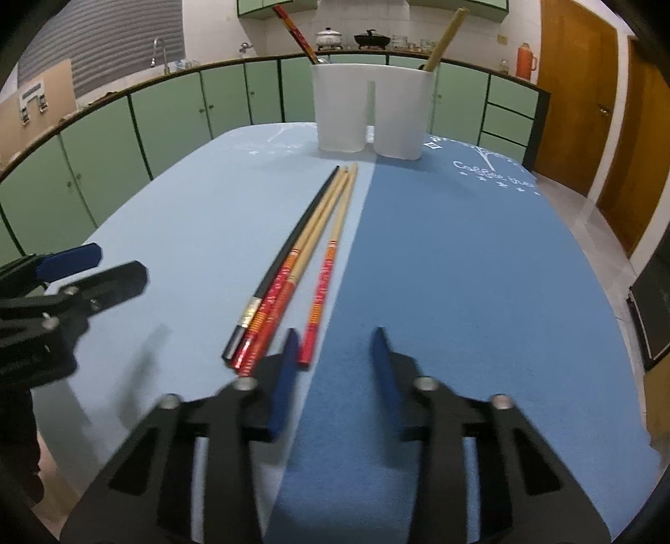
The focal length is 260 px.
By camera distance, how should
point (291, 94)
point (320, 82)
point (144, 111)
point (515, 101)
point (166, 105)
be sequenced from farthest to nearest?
point (291, 94) > point (515, 101) > point (166, 105) > point (144, 111) > point (320, 82)

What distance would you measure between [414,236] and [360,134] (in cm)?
18.8

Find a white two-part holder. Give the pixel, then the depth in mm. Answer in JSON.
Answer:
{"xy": [401, 111], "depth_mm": 253}

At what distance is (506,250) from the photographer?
17.5 centimetres

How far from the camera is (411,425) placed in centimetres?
6.2

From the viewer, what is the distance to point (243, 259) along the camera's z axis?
0.560 ft

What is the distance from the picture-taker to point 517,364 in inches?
4.34

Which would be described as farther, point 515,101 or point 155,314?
point 515,101

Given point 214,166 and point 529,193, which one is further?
point 214,166

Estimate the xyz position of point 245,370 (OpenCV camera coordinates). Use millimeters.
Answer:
(-43, 46, 112)

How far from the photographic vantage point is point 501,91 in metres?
1.117

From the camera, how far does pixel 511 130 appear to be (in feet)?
4.190

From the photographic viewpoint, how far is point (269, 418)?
6.5 cm

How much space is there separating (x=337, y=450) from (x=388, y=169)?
0.274 metres

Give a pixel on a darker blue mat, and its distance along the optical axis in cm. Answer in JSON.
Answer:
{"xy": [460, 250], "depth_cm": 17.5}

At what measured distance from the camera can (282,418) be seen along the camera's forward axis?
0.072 m

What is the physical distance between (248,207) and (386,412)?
0.649 ft

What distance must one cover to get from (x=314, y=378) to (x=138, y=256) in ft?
0.615

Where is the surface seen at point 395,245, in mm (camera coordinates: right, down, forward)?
(42, -20, 179)
